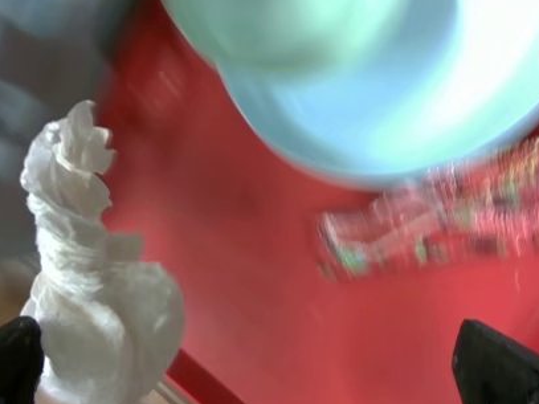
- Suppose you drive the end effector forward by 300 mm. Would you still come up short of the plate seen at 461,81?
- No.
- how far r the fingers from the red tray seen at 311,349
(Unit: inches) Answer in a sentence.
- The gap between the jaw tips and the red tray seen at 311,349 is about 6.6 in.
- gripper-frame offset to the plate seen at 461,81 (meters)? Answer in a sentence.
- Measured from the fingertips in the tool frame, the plate seen at 461,81 lies 0.108 m to the right, 0.027 m up and 0.148 m forward.
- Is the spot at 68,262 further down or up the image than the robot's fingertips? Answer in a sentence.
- In the image, the spot at 68,262 appears further up.
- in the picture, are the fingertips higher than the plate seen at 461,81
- No.
